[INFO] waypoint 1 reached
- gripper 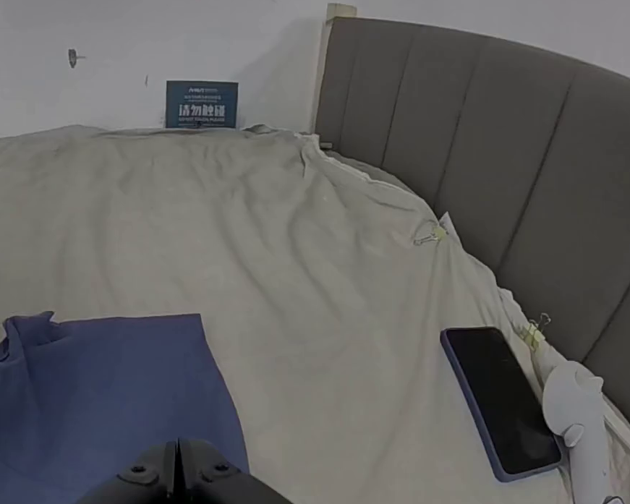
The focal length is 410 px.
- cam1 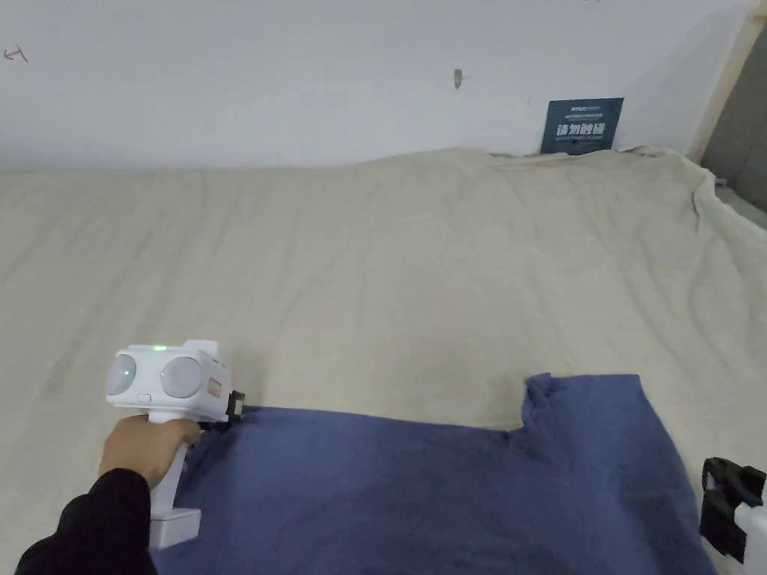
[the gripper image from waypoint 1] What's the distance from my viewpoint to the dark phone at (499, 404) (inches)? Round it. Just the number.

14

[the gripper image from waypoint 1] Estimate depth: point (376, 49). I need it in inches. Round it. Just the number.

29

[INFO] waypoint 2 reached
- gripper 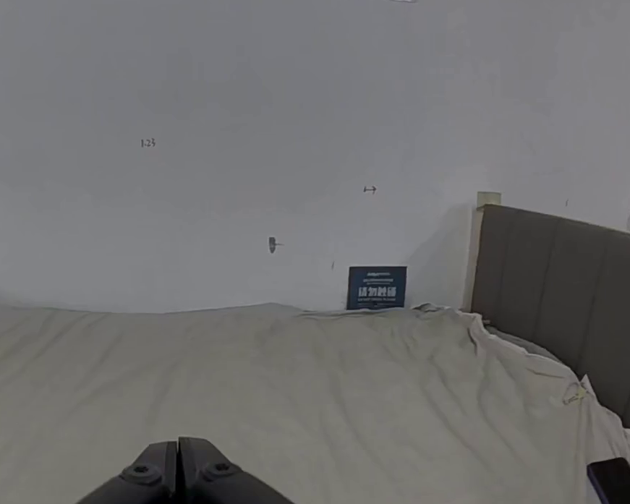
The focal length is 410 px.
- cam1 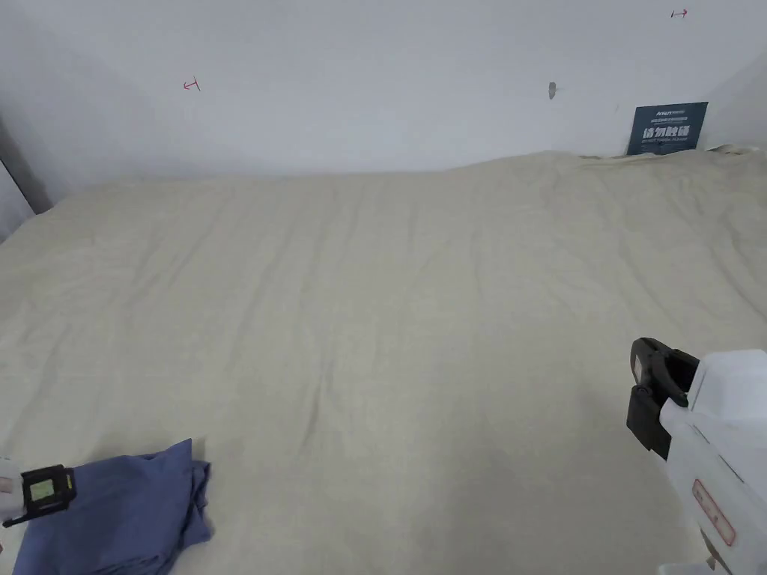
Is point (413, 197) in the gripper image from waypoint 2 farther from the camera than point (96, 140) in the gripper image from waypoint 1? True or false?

true

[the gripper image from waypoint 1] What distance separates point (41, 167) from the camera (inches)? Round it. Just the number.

23

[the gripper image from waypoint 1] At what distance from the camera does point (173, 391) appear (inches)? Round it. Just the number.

11

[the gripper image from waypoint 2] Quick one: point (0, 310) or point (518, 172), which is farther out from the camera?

point (518, 172)

